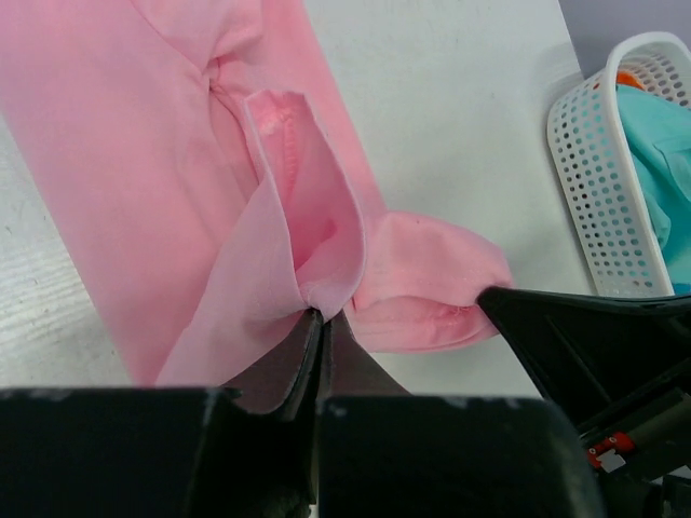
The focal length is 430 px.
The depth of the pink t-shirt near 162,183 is 27.2 centimeters.
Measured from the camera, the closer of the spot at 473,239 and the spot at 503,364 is the spot at 473,239.
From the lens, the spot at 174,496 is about 2.9 centimeters away.
